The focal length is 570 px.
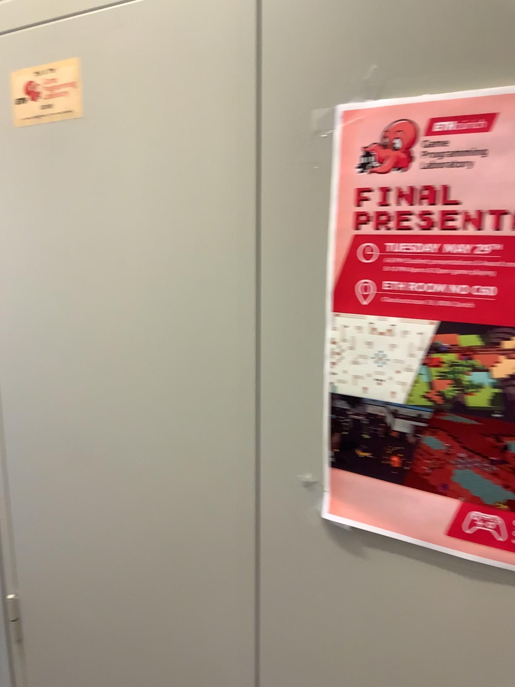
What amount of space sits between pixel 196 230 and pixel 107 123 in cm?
18

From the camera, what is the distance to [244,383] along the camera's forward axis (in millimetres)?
653

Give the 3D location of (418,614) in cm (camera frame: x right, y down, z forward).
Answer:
(17, 29, 59)

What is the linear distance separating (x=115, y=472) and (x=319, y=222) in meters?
0.45

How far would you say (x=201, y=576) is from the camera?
743mm

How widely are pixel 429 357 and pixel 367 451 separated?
120mm

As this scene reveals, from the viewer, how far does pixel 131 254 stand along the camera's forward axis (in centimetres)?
71

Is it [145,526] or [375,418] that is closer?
[375,418]

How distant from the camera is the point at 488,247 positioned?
488 millimetres

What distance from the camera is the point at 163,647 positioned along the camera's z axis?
800mm

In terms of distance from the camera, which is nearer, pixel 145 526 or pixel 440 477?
pixel 440 477

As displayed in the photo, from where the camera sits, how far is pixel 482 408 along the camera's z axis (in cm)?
51

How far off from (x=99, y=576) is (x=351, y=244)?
620 millimetres

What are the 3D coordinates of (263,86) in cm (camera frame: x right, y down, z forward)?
(1, -25, 58)

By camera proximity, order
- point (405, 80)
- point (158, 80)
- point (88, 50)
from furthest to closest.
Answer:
1. point (88, 50)
2. point (158, 80)
3. point (405, 80)

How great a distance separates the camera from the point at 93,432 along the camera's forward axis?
800 mm

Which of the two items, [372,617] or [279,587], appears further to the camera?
[279,587]

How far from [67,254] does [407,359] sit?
474 mm

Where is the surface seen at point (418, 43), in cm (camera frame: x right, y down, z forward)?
(14, -25, 50)

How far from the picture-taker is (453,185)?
19.5 inches

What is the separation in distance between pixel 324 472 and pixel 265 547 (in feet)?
0.44

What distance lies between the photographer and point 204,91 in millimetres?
614

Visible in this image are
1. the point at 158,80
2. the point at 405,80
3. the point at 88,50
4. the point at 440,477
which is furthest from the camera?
the point at 88,50
